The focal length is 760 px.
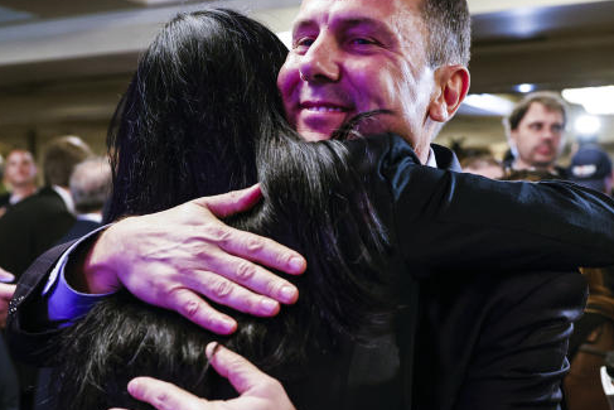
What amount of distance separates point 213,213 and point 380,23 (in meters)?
0.38

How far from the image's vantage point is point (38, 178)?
14.4 metres

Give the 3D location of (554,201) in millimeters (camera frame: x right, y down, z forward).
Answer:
(268, -5, 805)

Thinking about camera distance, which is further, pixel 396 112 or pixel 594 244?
pixel 396 112

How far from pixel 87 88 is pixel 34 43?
9.63 feet

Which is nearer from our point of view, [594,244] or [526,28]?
[594,244]

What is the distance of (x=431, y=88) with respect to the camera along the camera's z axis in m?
1.08

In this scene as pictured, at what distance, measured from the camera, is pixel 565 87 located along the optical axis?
23.5ft

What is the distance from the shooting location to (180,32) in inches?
34.9

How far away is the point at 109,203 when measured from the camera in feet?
3.27

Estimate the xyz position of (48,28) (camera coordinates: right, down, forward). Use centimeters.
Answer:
(-204, -139, 643)

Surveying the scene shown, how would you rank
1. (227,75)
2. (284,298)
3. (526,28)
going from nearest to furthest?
1. (284,298)
2. (227,75)
3. (526,28)

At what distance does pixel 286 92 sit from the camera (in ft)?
3.30

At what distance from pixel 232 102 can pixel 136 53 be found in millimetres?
5496

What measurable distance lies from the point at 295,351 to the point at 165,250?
0.53 ft

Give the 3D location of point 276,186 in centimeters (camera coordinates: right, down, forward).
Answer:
(-3, -2, 76)

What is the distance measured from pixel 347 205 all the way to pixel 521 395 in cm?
26

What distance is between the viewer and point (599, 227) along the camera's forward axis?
0.80 metres

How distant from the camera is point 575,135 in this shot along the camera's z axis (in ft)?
47.1

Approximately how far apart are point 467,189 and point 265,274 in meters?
0.22

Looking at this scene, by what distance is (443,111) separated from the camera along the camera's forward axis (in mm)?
1134

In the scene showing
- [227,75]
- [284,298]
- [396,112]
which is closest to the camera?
[284,298]

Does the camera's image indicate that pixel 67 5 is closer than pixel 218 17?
No
